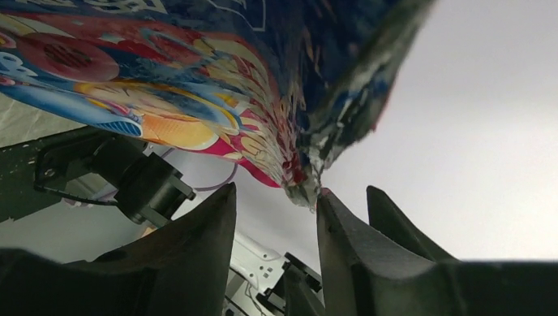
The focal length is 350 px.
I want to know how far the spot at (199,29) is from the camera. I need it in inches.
The depth of the spot at (199,29) is 3.8 inches.

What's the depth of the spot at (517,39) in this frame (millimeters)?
The spot at (517,39) sits 531 millimeters from the camera.

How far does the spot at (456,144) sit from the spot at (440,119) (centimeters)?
The direct distance between the spot at (440,119) and the spot at (456,144) works out to 5.4 centimeters.

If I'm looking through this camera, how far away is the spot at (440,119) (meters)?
From where the picture was taken, the spot at (440,119) is about 0.610 meters away.

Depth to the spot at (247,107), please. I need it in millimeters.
The distance from the camera to the spot at (247,107) is 150 millimeters.

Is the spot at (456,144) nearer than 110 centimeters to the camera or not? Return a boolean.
true

